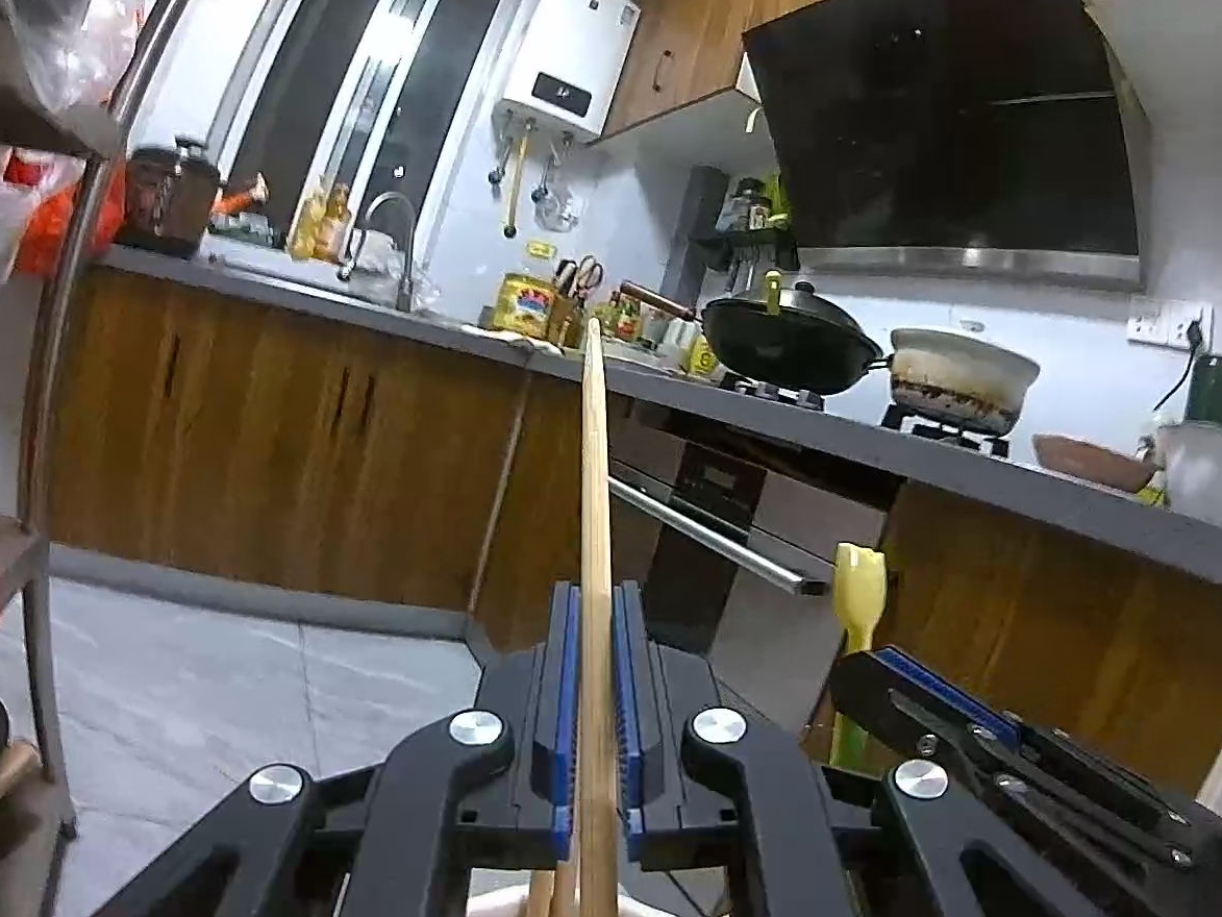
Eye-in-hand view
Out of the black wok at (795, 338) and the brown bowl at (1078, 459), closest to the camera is the brown bowl.
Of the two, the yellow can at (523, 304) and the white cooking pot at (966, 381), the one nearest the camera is the white cooking pot.
